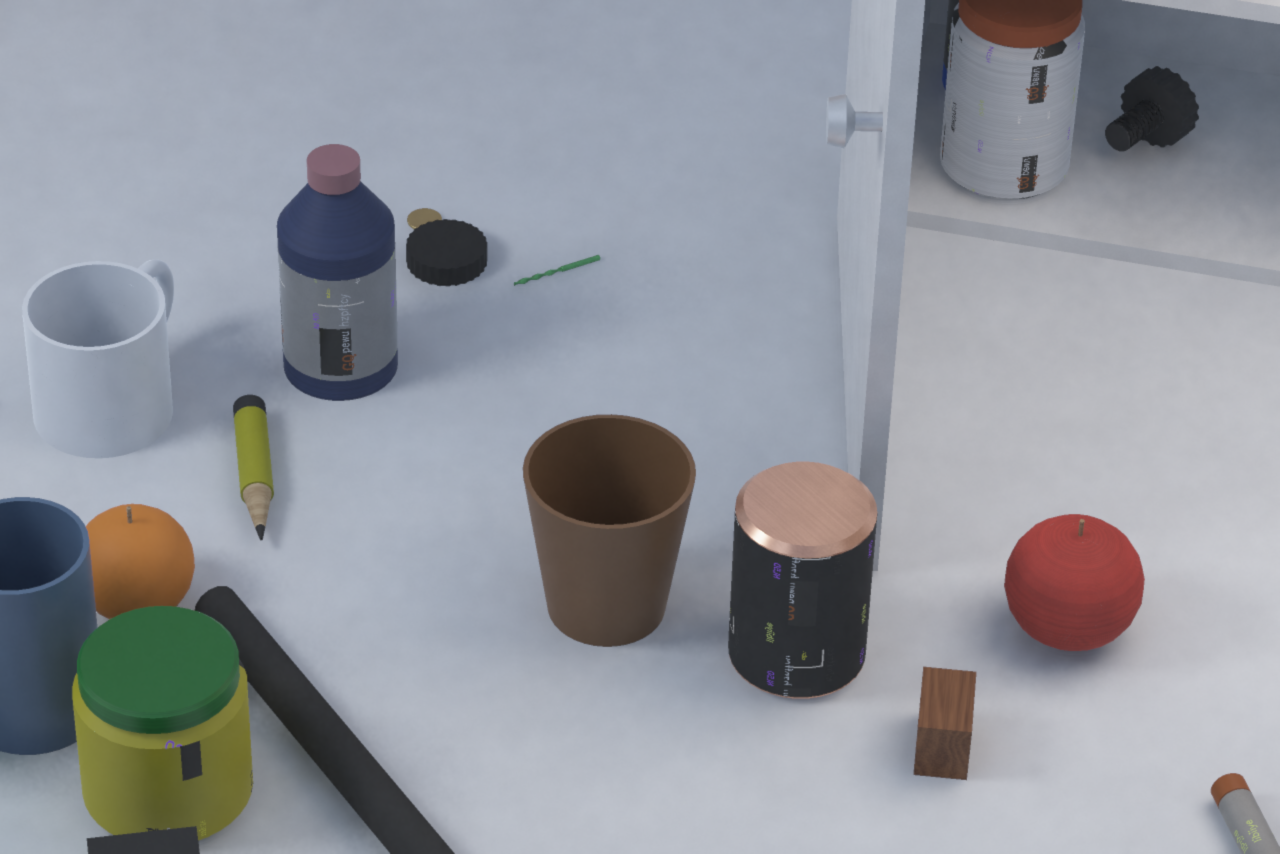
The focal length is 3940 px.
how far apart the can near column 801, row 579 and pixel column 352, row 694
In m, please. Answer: About 0.25 m.
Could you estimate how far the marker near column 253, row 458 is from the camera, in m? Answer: About 2.20 m.
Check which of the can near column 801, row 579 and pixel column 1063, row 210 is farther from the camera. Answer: Pixel column 1063, row 210.
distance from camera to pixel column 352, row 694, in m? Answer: About 2.09 m.
